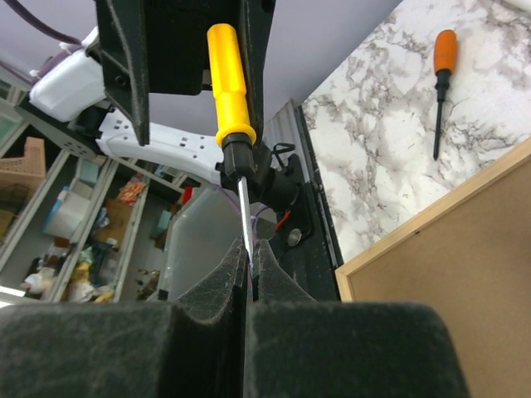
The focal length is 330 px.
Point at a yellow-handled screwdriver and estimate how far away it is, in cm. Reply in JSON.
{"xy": [236, 136], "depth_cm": 14.9}
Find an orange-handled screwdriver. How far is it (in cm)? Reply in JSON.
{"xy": [445, 54], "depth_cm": 41.1}
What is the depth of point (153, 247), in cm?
253.5
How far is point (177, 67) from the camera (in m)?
0.208
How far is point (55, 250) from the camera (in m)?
1.961
